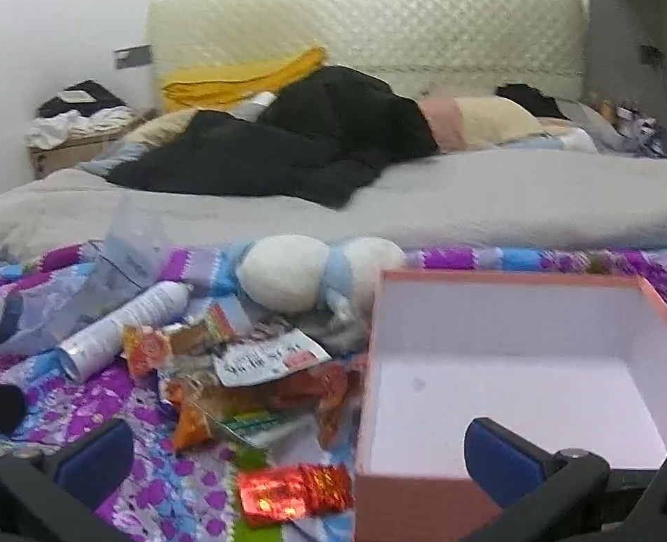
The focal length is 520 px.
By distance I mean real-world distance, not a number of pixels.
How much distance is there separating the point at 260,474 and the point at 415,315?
0.886ft

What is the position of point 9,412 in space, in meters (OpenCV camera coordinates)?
(-0.116, 0.050, 0.154)

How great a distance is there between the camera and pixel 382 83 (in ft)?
3.780

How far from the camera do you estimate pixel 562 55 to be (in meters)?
1.911

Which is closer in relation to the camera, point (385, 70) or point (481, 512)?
point (481, 512)

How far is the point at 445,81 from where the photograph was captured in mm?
1978

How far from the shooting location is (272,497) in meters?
0.441

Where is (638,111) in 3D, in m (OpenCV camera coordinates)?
(1.410, -0.746, 2.013)

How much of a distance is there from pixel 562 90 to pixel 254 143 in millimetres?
1599

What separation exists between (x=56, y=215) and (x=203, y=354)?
53.6cm

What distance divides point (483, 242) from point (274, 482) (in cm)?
52.7

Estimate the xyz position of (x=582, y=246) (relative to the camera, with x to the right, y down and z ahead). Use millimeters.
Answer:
(434, -47, 829)

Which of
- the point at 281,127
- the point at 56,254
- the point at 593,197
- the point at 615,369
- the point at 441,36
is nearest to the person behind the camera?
the point at 615,369

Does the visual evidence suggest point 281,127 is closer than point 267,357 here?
No

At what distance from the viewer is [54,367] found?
60.9 cm

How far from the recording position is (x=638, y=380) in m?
0.553

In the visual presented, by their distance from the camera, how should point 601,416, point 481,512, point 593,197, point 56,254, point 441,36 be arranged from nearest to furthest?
point 481,512
point 601,416
point 56,254
point 593,197
point 441,36

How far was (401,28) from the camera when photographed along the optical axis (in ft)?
6.243

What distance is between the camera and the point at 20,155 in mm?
1734

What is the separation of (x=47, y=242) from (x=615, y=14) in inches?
90.21

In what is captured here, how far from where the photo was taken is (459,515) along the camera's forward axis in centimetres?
33.9

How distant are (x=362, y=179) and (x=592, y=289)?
56.0 centimetres
